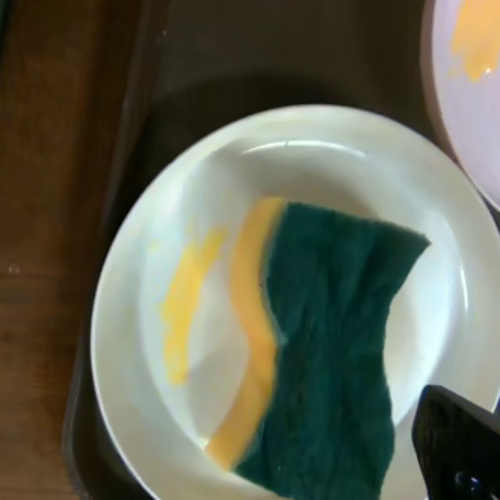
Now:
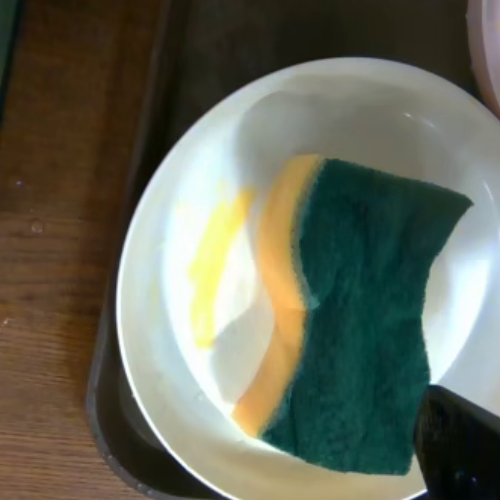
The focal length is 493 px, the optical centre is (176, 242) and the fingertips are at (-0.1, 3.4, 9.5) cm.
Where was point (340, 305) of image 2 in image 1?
[307, 341]
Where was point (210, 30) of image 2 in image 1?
[180, 82]
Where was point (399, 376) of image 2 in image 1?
[363, 410]
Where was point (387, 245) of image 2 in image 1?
[349, 283]
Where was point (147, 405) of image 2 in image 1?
[122, 441]
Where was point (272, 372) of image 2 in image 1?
[246, 406]
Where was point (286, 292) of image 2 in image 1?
[256, 328]
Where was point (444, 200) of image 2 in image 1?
[403, 239]
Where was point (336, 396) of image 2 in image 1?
[305, 430]
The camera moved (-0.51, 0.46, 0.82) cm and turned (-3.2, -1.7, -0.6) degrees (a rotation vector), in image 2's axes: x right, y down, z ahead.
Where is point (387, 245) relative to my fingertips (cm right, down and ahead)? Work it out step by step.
Same point in image 1: (349, 283)
Lens distortion: small
With the camera's turn undone = (349, 283) rotated by (3.2, 1.7, 0.6) degrees = (365, 258)
Shift in x = 365 - 387 = -22 px
Pixels from centre = 365 - 176 = 189 px
Depth = (focal length * move right - pixels from centre * move ahead) / shift = (493 * (-0.51) - 189 * 0.82) / (-22) = (-251.43 - 154.98) / (-22) = -406.41 / (-22) = 18.5 cm
Right of the camera = (x - centre x) * depth / focal length = (387 - 176) * 18.5 / 493 = 7.9 cm
Down from the camera = (y - centre y) * depth / focal length = (245 - 242) * 18.5 / 493 = 0.1 cm
Offset = (right, down, depth) - fingertips = (7.9, 0.1, 18.5) - (-0.1, 3.4, 9.5) = (8.0, -3.3, 9.0) cm
Is that point where the fingertips would close? no
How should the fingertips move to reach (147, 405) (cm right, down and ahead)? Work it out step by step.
Same point in image 1: (122, 441)
Lens distortion: small
With the camera's turn undone = (122, 441) rotated by (3.2, 1.7, 0.6) degrees = (136, 409)
Shift in x = 136 - 147 = -11 px
Pixels from centre = 136 - 176 = -40 px
Depth = (focal length * move right - pixels from centre * move ahead) / shift = (493 * (-0.51) - (-40) * 0.82) / (-11) = (-251.43 - (-32.8)) / (-11) = -218.63 / (-11) = 19.9 cm
Right of the camera = (x - centre x) * depth / focal length = (147 - 176) * 19.9 / 493 = -1.2 cm
Down from the camera = (y - centre y) * depth / focal length = (405 - 242) * 19.9 / 493 = 6.6 cm
Offset = (right, down, depth) - fingertips = (-1.2, 6.6, 19.9) - (-0.1, 3.4, 9.5) = (-1.1, 3.2, 10.4) cm
Is that point where the fingertips would close? no
